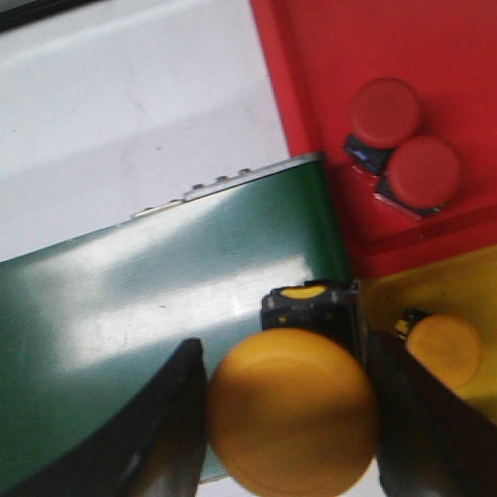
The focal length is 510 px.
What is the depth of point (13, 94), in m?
0.375
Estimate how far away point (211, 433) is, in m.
0.101
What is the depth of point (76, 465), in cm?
6.9
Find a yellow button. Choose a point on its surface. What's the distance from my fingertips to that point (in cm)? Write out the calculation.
Where the fingertips would meet: pixel (294, 376), depth: about 11.7 cm
Yellow button: pixel (292, 406), depth: about 9.7 cm
Ahead = object depth - fingertip depth = 9.7 - 11.7 = -2.0 cm
Right of the fingertips: about -0.1 cm
Down from the fingertips: about 0.0 cm
Distance = sqrt(ahead^2 + right^2 + down^2) = sqrt((-2.0)^2 + (-0.1)^2 + 0.0^2) = 2.0 cm
